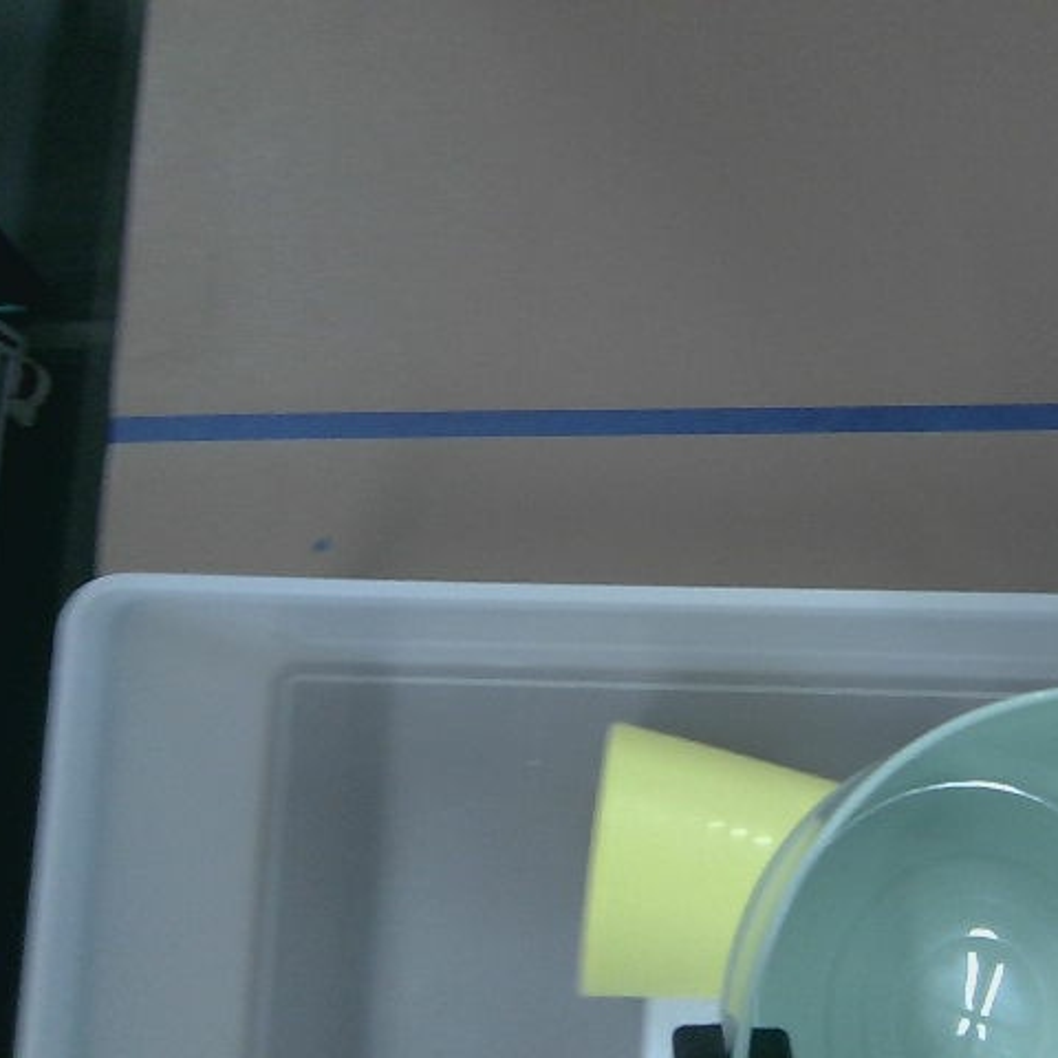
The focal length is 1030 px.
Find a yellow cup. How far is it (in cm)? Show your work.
Pixel: (664, 882)
Endpoints: (661, 1000), (724, 749)
Apparent size = sqrt((724 - 661)**2 + (1000 - 749)**2) = 259 px
Real size ~ 6.8 cm
Depth = focal length * real size / apparent size = 1030 * 6.8 / 259 = 27.0 cm
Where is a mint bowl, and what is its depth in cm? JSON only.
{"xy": [1054, 882], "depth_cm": 21.3}
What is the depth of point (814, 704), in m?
0.344
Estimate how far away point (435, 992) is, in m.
0.328
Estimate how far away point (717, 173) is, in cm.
39.1
